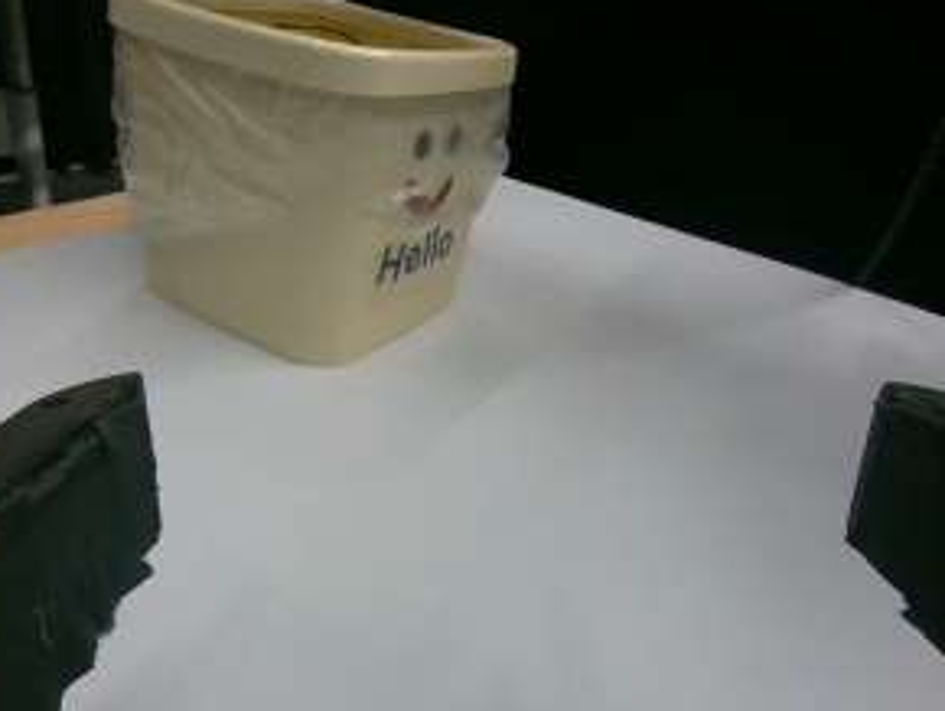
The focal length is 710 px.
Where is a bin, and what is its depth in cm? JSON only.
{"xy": [307, 259], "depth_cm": 32.2}
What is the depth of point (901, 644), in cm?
25.2
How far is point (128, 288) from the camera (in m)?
0.389
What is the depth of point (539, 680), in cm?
21.6
